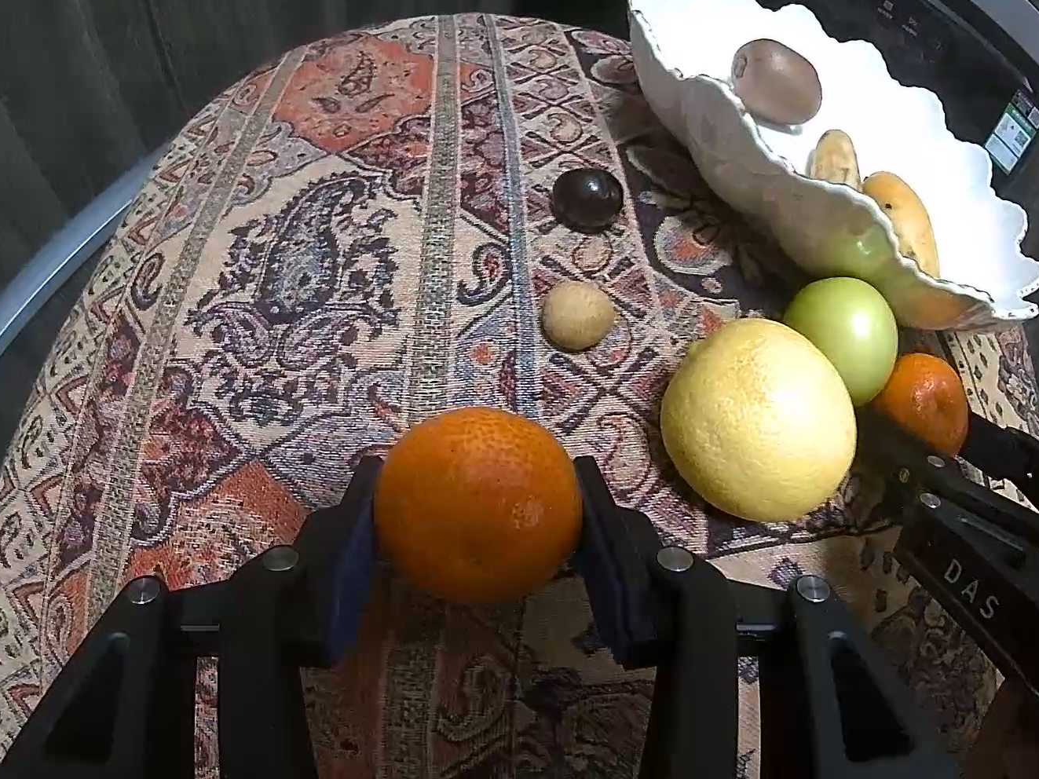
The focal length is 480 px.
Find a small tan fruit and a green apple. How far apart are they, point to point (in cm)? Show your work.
Small tan fruit: at (576, 309), depth ≈ 15.0 cm
Green apple: at (842, 316), depth ≈ 12.6 cm
Gap across the image ≈ 9.0 cm
Depth gap = 15.0 - 12.6 = 2.4 cm
Distance = √(gap across the image² + depth gap²) = √(9.0² + 2.4²) = 9.3 cm
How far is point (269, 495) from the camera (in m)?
0.129
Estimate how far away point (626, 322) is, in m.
0.167
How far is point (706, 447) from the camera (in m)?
0.111
